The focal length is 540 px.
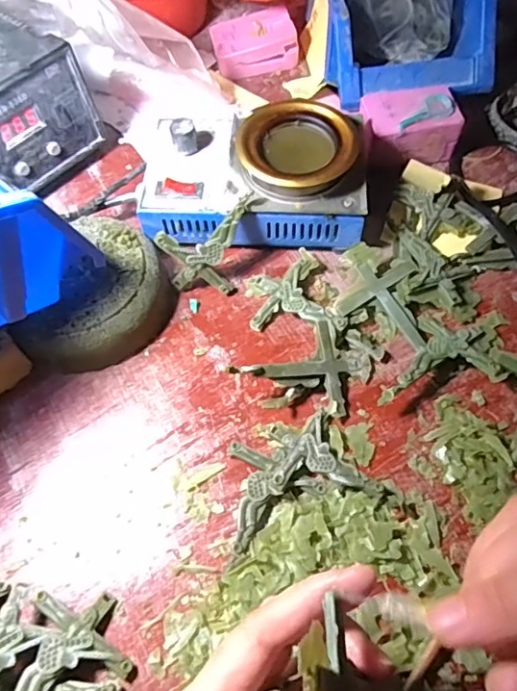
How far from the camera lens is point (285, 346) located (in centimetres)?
35.0

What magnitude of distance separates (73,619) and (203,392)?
0.136 meters

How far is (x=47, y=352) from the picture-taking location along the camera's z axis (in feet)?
1.092

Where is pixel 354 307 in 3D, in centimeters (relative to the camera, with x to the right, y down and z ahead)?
(6.1, -2.4, 34.5)

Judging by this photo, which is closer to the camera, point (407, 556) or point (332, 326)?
point (407, 556)

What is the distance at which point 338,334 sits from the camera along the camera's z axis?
0.337m

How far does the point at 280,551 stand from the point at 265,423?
0.236 ft

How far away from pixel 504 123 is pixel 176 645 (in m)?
0.424

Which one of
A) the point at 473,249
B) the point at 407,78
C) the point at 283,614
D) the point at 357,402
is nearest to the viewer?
the point at 283,614

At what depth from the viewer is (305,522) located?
11.49 inches

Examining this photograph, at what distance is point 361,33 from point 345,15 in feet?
0.175

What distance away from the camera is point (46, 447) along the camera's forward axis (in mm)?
323

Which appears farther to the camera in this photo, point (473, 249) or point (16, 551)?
point (473, 249)

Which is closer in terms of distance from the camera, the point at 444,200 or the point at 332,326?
the point at 332,326

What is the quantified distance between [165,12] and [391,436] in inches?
15.80

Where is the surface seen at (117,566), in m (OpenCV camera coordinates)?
(-0.074, 0.116, 0.291)

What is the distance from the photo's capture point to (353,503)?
293 mm

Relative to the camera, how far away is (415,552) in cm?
28.6

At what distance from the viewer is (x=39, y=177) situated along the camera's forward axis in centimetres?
40.0

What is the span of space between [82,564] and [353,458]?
0.516 feet

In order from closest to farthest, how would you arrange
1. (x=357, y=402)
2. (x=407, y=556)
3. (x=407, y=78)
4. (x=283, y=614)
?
(x=283, y=614) < (x=407, y=556) < (x=357, y=402) < (x=407, y=78)

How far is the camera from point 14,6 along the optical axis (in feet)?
1.343

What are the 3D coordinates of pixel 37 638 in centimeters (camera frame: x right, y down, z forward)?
(-10.4, 13.7, 26.0)
